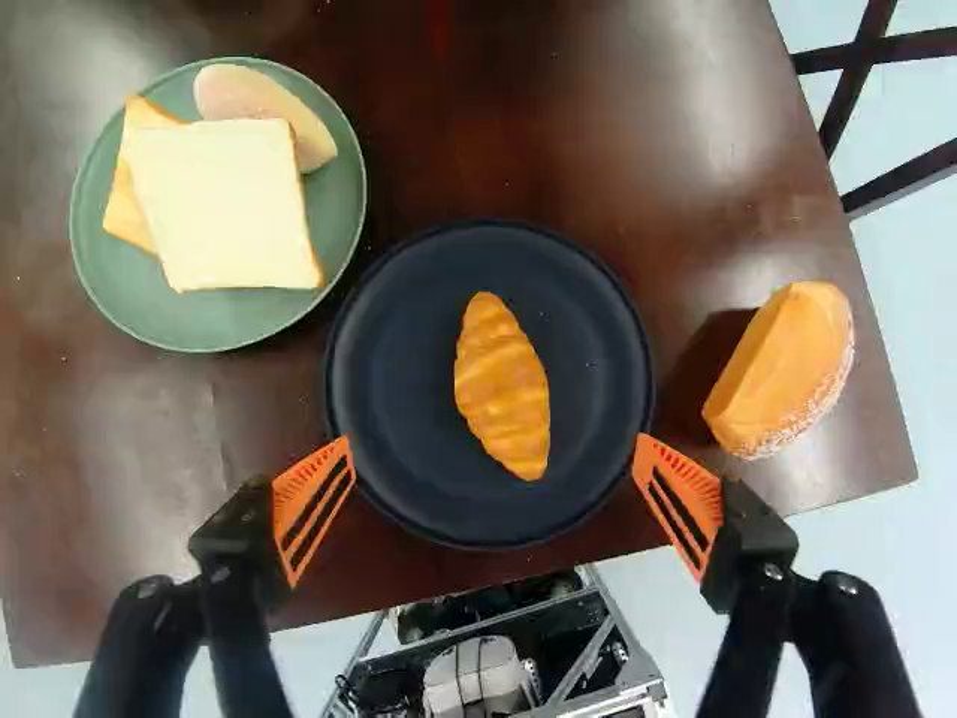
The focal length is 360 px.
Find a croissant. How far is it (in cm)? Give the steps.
Location: (503, 385)
Opposite edges: (501, 299), (501, 464)
Apparent span = 464 − 299 = 165 px
Real span ≈ 12.2 cm
Distance = focal length × real span ÷ apparent span = 360 × 12.2 ÷ 165 = 26.6 cm
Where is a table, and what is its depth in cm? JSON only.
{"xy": [657, 135], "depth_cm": 30.8}
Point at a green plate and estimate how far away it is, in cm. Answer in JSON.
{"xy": [210, 326], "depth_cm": 29.3}
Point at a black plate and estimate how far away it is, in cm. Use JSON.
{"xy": [404, 479], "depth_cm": 28.0}
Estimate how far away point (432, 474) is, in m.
0.283
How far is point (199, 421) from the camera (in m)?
0.294
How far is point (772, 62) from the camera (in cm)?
31.1
